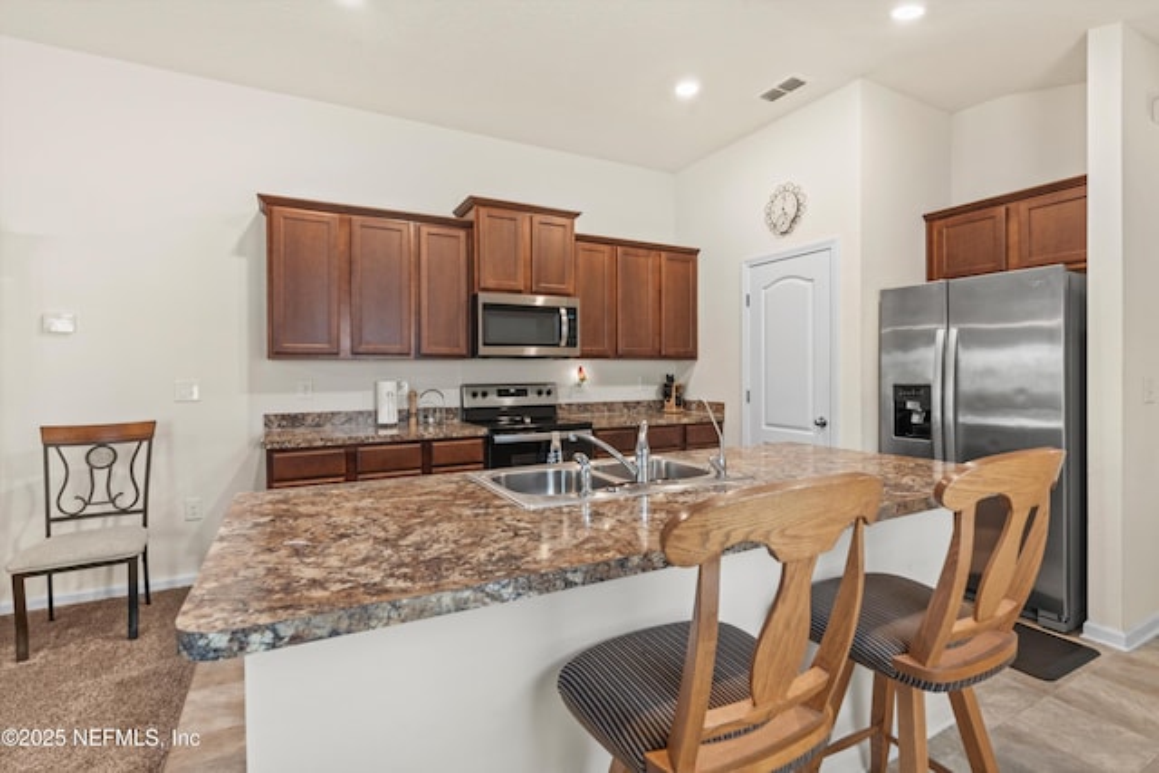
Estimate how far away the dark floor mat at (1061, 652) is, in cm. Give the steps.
Opposite edges: (1014, 626), (1099, 656)
Physical size: about 41.0 cm
Size in the image = sqrt((1099 - 1014)^2 + (656 - 626)^2) = 90 px
Focal length: about 580 px
Depth = focal length * physical size / size in the image = 580 * 41.0 / 90 = 264.2 cm
